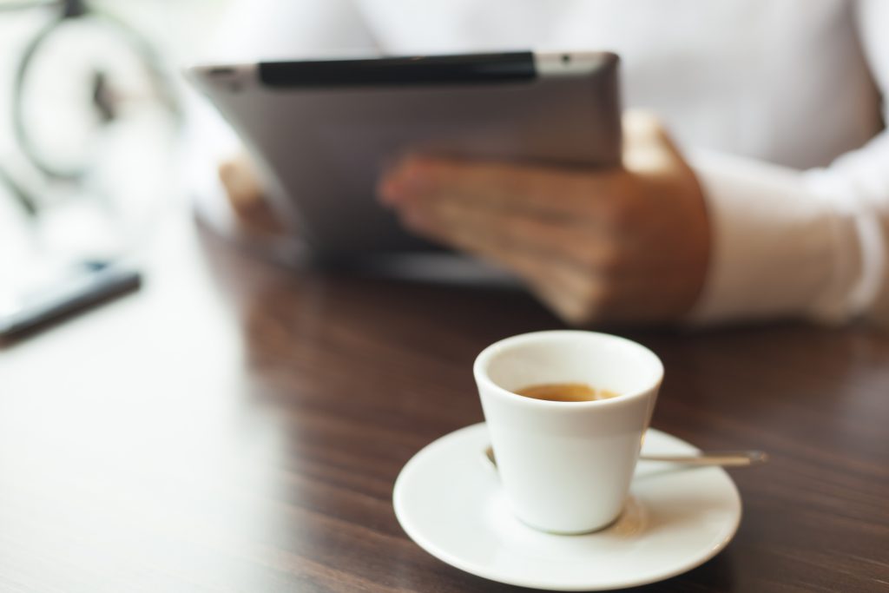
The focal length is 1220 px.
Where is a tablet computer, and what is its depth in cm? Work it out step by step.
Location: (398, 119)
Opposite edges: (248, 148), (618, 102)
Apparent size = sqrt((618 - 248)^2 + (148 - 102)^2) = 373 px
Actual size: about 17.1 cm
Distance = focal length * actual size / apparent size = 1220 * 17.1 / 373 = 55.9 cm
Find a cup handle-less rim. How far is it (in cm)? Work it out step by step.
Location: (556, 333)
Opposite edges: (474, 364), (662, 376)
Apparent size = sqrt((662 - 474)^2 + (376 - 364)^2) = 188 px
Actual size: about 6.3 cm
Distance = focal length * actual size / apparent size = 1220 * 6.3 / 188 = 40.9 cm
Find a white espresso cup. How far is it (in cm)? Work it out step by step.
Location: (567, 436)
Opposite edges: (565, 531), (569, 331)
Apparent size = sqrt((569 - 565)^2 + (531 - 331)^2) = 200 px
Actual size: about 6.5 cm
Distance = focal length * actual size / apparent size = 1220 * 6.5 / 200 = 39.6 cm
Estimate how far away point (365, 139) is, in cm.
58.4
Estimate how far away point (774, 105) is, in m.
0.81
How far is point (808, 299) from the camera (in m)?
0.60
